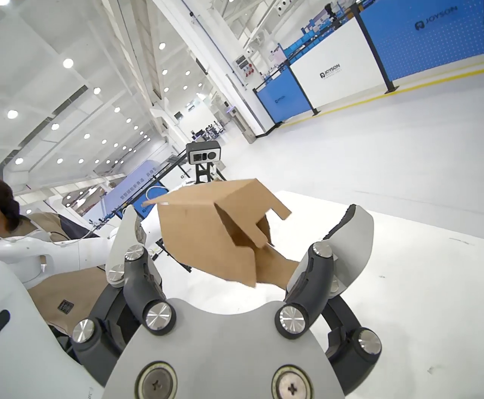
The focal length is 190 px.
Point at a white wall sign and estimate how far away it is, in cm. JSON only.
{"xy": [340, 67], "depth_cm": 232.6}
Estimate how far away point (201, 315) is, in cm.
6.1
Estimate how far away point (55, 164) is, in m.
4.439
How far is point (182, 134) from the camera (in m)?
4.935
